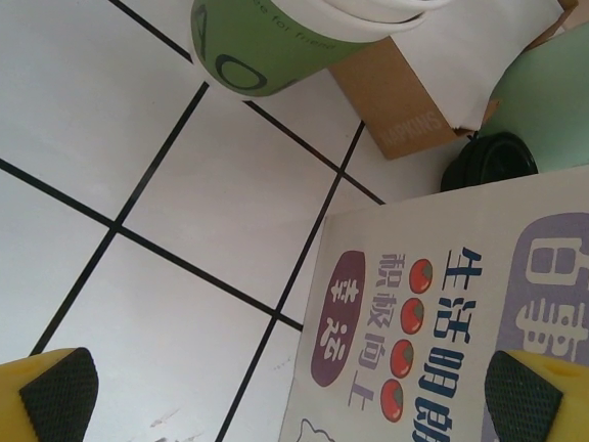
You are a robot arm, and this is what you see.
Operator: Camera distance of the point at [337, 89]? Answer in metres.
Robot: The point at [337, 89] sits about 0.271 metres away.
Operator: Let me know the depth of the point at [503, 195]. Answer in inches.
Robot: It's 5.7 inches away.
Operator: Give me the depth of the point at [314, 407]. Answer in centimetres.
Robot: Around 20.8 centimetres.
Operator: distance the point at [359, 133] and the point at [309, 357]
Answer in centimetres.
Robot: approx 14.9 centimetres
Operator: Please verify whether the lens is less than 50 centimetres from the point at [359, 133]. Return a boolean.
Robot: True
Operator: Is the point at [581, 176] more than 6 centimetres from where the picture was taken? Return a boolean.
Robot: True
